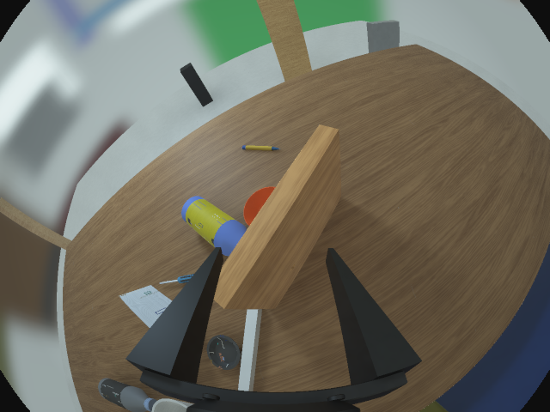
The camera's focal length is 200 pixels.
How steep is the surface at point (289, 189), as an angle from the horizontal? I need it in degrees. 0
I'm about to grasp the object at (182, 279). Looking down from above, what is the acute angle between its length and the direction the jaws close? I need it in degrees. 11
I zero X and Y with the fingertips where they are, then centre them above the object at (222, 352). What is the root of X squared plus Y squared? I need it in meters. 0.170
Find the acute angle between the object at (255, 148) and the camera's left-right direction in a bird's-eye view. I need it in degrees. 20
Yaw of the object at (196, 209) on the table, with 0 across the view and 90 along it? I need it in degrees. 35
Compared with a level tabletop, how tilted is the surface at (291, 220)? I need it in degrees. 90
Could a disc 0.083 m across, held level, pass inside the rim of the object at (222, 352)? No
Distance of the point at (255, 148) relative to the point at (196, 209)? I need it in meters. 0.189
